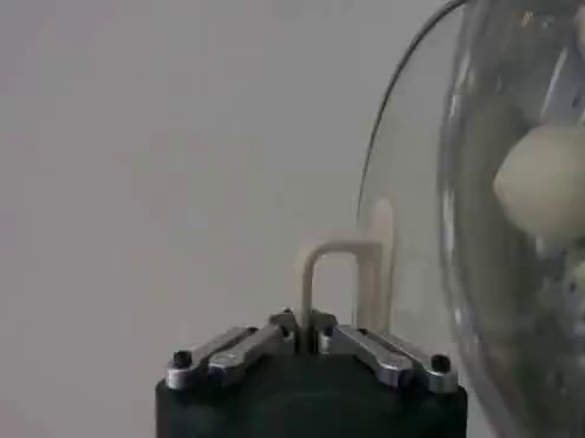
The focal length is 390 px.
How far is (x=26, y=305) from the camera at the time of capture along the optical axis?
0.501 meters

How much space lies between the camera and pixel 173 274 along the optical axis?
492 millimetres

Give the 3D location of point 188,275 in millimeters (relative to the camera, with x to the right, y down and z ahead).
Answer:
(-131, 71, 492)

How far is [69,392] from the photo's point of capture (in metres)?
0.512

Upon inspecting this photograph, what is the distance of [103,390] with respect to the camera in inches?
20.15

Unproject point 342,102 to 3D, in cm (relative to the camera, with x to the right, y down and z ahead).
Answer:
(5.9, -13.7, 46.6)

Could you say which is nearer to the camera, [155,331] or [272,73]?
[272,73]

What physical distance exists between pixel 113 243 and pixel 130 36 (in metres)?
0.253

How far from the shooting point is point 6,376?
0.509 meters

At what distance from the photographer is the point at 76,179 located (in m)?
0.481

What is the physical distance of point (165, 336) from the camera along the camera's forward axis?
0.502 meters

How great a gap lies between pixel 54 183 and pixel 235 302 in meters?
0.273

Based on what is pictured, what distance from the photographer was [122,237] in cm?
48.8

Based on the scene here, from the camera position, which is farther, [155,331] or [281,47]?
[155,331]

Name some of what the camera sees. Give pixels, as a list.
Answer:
- bun [557,182]

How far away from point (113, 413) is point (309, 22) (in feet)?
1.825

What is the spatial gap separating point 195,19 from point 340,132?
214 millimetres
